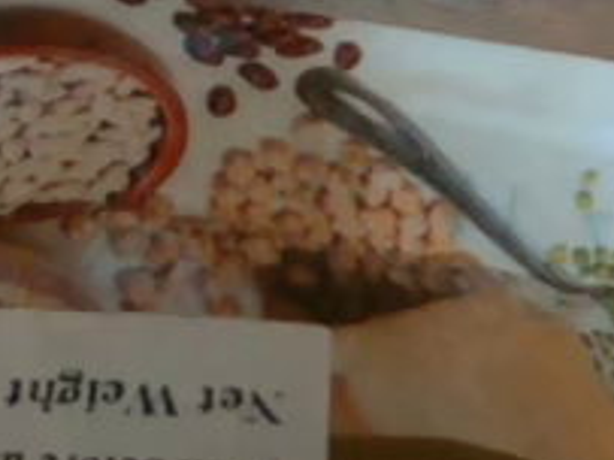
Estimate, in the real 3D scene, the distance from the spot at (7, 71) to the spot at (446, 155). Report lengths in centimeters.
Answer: approximately 3.9 centimeters
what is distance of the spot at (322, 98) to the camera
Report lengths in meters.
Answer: approximately 0.089 meters
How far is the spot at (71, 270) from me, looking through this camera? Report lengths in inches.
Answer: approximately 3.3 inches
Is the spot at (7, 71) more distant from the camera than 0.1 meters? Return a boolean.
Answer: false
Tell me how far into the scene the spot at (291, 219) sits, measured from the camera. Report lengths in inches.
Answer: approximately 3.4 inches
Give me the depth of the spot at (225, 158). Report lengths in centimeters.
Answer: approximately 8.8 centimeters
